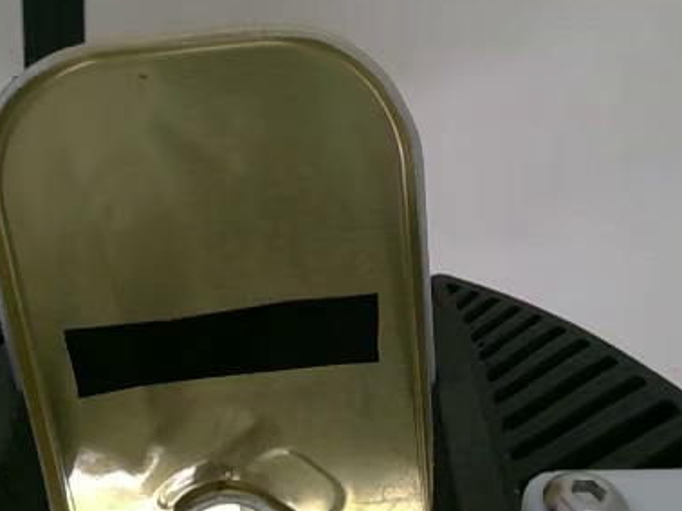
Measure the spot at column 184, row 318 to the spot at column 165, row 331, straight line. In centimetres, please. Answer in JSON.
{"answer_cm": 0.3}
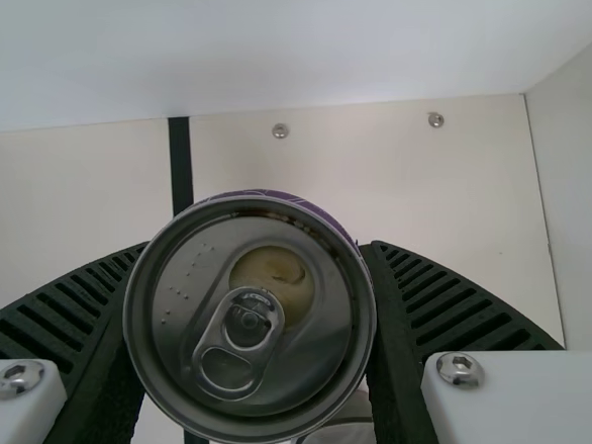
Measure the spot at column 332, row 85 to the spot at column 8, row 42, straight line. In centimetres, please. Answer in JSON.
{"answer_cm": 21.6}
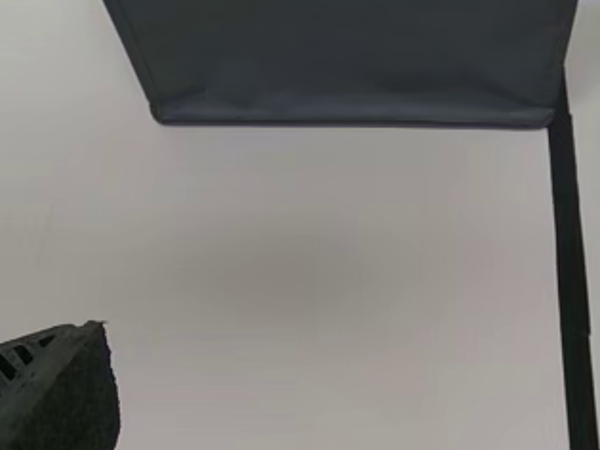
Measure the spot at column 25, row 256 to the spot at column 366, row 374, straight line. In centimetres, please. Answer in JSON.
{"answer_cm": 24.4}
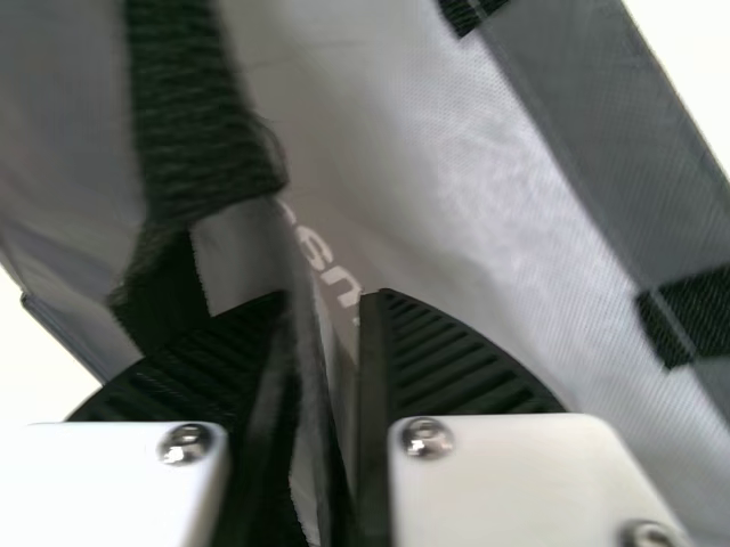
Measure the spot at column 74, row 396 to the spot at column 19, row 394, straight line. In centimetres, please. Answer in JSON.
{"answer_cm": 3.8}
